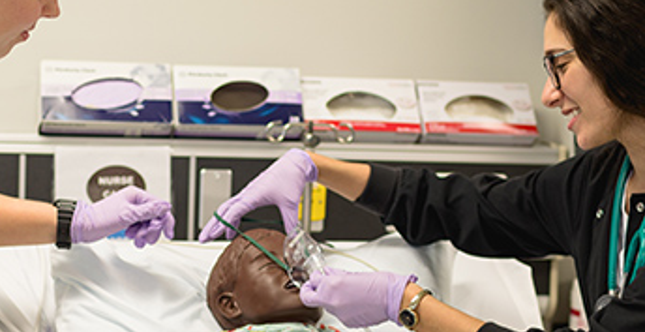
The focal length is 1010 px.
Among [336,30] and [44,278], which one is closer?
[44,278]

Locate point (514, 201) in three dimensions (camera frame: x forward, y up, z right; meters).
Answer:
(1.89, -0.07, 0.34)

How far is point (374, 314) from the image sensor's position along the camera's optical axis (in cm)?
160

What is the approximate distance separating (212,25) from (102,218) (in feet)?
2.65

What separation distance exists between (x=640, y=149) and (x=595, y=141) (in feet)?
0.23

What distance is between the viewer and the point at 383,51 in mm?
2642

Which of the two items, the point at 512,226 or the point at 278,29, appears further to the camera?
the point at 278,29

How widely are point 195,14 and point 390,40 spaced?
509mm

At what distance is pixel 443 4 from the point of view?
8.79ft

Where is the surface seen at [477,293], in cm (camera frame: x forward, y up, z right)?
(223, -27, 33)

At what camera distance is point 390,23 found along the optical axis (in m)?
2.64

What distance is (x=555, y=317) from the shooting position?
265cm

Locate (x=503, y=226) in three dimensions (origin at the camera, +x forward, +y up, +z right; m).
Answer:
(1.90, -0.11, 0.33)

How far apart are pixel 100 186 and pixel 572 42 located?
1.17 m

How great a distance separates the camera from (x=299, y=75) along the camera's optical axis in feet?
8.21

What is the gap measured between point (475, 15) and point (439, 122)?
1.12 ft

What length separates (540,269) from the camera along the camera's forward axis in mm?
2616

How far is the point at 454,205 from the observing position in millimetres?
1956

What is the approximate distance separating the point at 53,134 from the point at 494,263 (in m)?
1.04

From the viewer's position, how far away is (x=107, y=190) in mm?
2298
